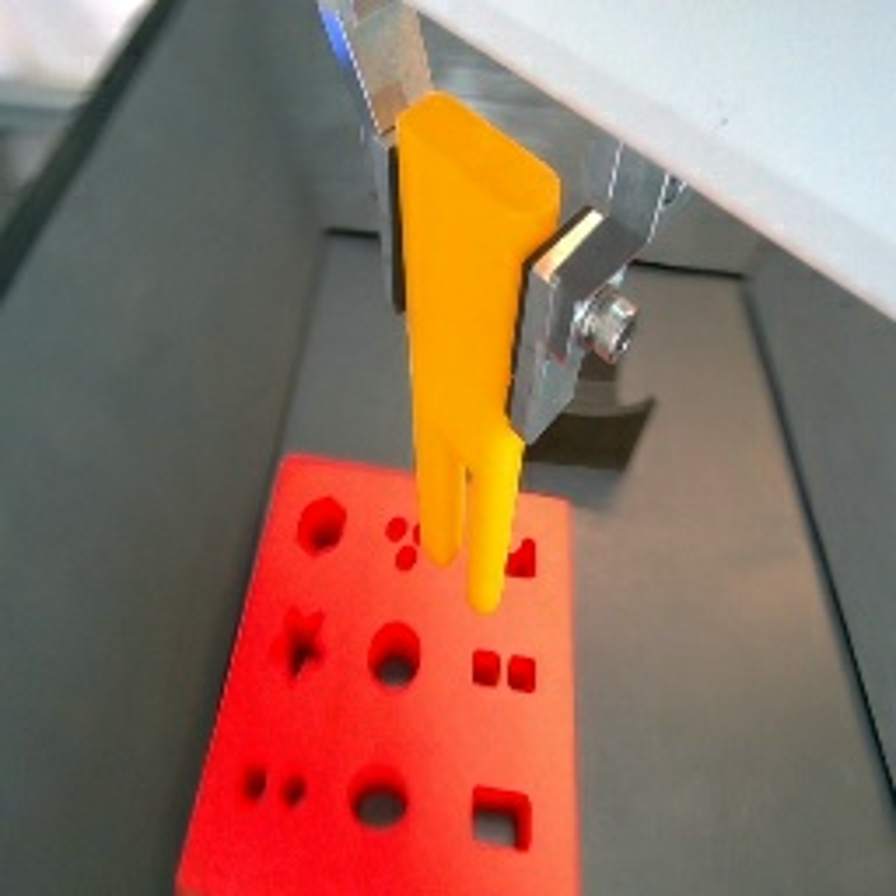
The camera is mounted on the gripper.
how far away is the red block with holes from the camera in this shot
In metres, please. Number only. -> 0.350
